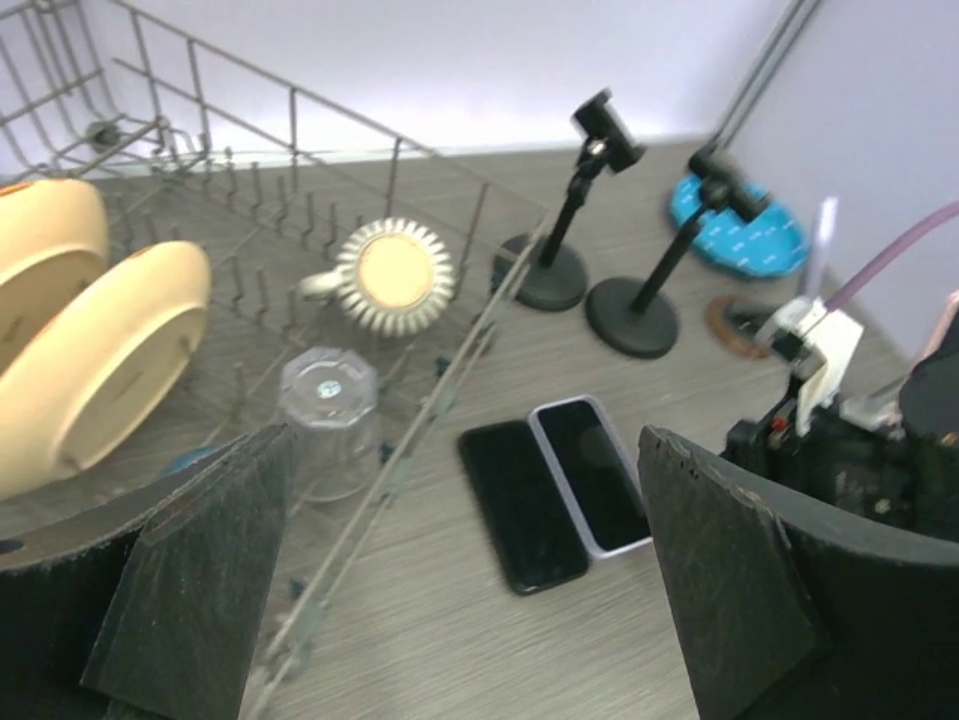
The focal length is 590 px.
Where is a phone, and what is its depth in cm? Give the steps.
Position in the image: (534, 536)
Opposite edges: (494, 424), (553, 585)
Apparent span = √((553 − 494)² + (585 − 424)²) = 171 px
Actual span ≈ 14.7 cm
Distance from the camera = focal length × actual span / apparent span = 590 × 14.7 / 171 = 50.7 cm
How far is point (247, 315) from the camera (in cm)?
55.3
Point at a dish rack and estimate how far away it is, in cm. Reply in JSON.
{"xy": [271, 216], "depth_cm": 62.6}
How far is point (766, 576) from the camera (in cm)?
8.5
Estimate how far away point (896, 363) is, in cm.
73.0
